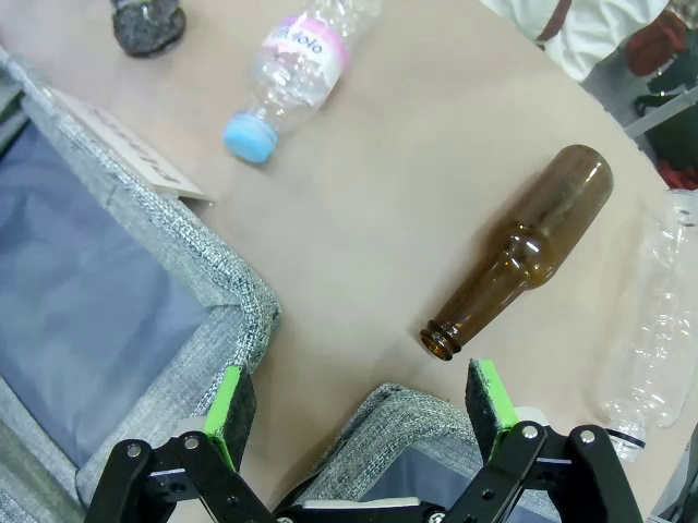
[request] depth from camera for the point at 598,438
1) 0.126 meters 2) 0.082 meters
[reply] 2)
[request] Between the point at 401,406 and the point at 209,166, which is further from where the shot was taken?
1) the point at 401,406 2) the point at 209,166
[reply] 2)
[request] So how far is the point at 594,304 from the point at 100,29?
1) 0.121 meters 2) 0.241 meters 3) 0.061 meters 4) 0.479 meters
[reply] 4)
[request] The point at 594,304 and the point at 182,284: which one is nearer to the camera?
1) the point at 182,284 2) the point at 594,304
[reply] 1)
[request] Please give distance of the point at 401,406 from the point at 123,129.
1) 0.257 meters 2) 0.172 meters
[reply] 1)
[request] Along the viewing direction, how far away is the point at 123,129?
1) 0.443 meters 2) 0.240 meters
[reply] 2)
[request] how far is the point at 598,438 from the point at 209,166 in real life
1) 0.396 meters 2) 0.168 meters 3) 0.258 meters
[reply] 3)
